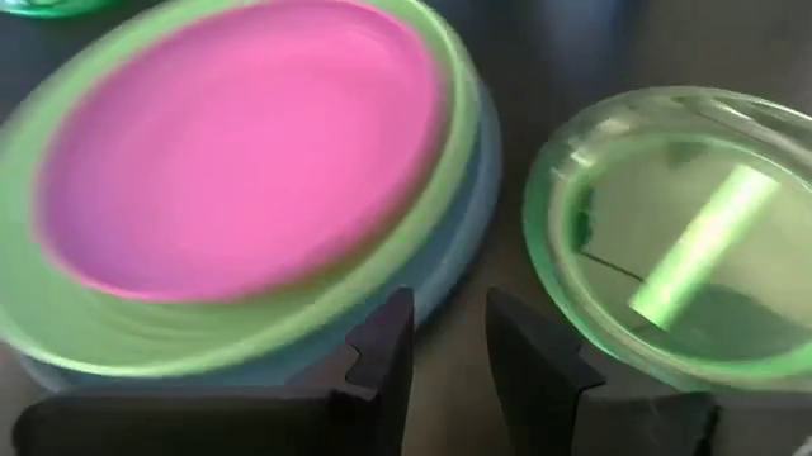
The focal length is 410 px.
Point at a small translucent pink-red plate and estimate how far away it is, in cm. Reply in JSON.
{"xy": [241, 152], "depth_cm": 20.4}
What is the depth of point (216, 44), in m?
0.234
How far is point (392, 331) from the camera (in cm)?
7.7
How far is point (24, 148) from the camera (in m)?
0.199
